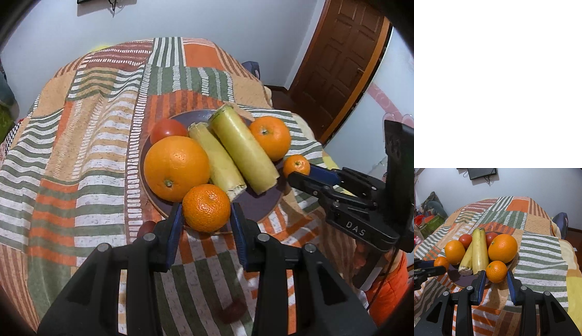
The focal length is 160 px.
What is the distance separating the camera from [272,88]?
5.887 feet

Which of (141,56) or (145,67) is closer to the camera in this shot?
(145,67)

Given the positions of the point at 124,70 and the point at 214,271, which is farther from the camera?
the point at 124,70

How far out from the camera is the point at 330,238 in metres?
0.160

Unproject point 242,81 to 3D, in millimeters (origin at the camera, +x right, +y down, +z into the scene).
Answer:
(95, -236, 386)

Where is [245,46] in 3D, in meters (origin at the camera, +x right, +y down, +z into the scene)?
(0.356, -1.142, 1.155)

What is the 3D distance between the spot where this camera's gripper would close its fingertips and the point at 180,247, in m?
0.058

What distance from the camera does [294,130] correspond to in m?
0.301

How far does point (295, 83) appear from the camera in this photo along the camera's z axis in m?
1.649

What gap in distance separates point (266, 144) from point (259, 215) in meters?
0.085

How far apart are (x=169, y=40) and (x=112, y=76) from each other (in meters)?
0.288

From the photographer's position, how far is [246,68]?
1.179 metres

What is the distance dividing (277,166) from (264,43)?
1.656 m

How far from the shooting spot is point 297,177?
0.153 meters

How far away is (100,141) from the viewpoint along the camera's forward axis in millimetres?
187

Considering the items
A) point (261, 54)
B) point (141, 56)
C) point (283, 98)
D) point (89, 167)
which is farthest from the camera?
point (283, 98)

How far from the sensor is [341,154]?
0.919 meters

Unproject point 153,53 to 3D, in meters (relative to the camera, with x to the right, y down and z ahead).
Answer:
(-0.154, -0.320, 0.348)

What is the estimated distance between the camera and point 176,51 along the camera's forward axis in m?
0.385

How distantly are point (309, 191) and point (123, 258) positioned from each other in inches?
6.44

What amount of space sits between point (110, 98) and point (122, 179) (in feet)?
0.667

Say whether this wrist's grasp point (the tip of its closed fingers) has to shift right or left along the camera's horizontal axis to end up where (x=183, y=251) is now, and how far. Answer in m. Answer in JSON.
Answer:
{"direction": "left", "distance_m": 0.024}

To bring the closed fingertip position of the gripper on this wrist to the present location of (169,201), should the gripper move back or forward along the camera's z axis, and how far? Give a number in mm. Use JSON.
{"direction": "forward", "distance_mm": 24}

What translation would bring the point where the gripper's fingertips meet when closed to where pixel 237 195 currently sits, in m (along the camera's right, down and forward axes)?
(0.031, -0.005, 0.031)

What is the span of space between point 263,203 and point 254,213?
0.018 m

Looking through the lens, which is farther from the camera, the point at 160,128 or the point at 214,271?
the point at 160,128

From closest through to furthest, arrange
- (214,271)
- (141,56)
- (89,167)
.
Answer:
(214,271)
(89,167)
(141,56)
